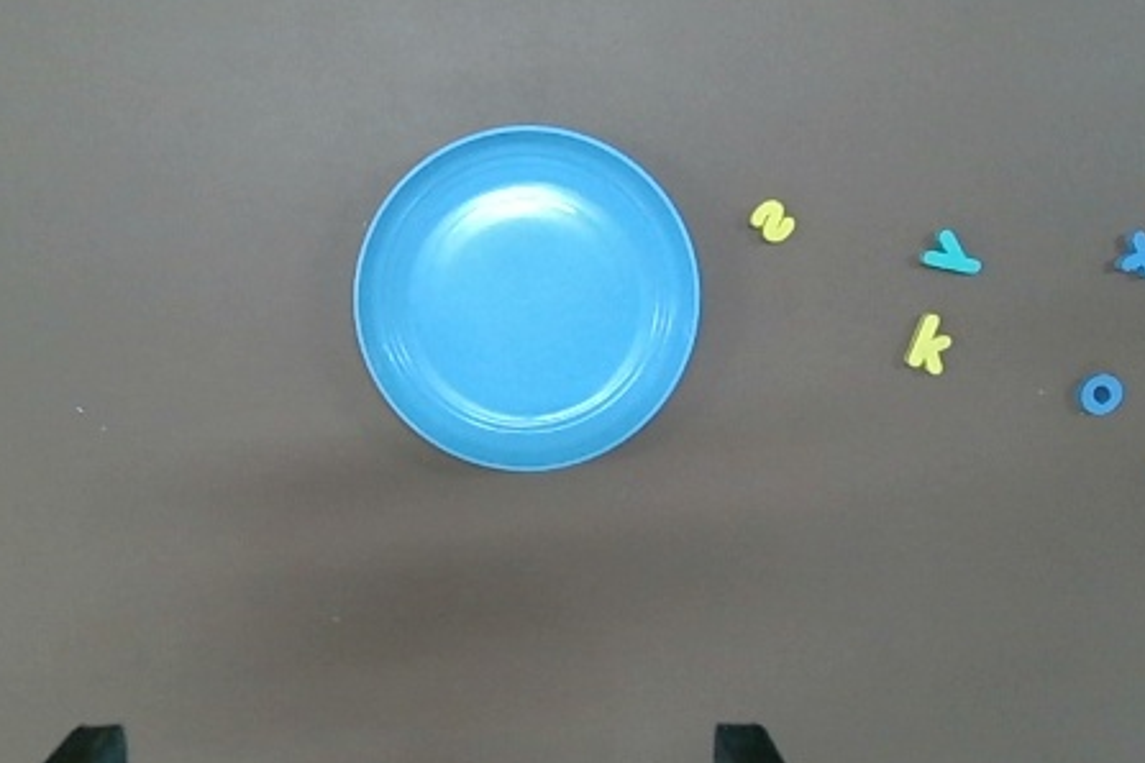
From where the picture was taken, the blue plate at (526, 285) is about 58 centimetres away.
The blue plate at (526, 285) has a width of 20 centimetres.
